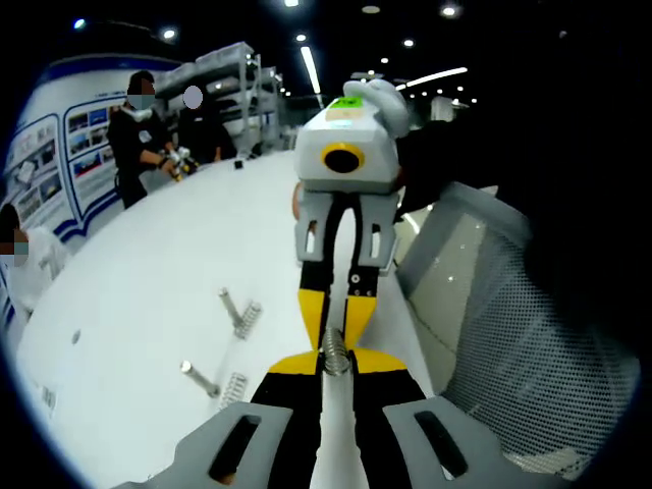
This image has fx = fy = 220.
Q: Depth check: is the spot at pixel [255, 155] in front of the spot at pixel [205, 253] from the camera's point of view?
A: No.
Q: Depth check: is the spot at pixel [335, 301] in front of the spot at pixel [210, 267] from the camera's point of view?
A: Yes.
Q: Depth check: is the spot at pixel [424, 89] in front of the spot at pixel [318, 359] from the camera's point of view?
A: No.
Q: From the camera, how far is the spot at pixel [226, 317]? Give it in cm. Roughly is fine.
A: 25cm.
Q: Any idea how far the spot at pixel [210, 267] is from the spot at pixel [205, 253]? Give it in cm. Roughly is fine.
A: 6cm.
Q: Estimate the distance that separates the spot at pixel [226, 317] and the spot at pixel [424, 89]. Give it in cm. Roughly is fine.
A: 613cm.
